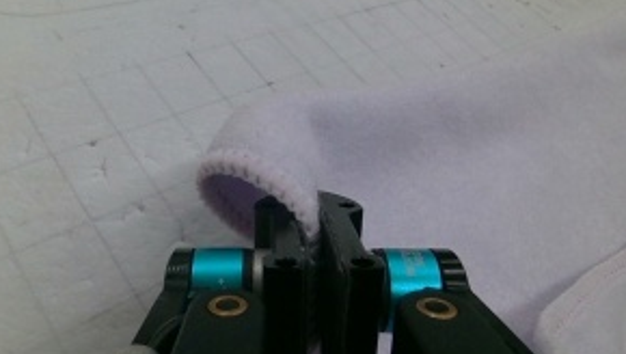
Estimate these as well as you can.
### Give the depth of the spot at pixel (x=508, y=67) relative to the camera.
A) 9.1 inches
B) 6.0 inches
A

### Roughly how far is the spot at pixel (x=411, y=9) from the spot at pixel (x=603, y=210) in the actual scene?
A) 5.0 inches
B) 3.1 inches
A

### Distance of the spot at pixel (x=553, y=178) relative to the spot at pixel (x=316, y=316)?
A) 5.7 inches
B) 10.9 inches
A

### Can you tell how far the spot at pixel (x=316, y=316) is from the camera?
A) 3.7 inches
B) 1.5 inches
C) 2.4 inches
A

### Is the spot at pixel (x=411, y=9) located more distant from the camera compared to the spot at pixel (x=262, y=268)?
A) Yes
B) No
A

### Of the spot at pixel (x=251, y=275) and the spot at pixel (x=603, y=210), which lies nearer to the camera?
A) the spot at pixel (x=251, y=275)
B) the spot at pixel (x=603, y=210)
A

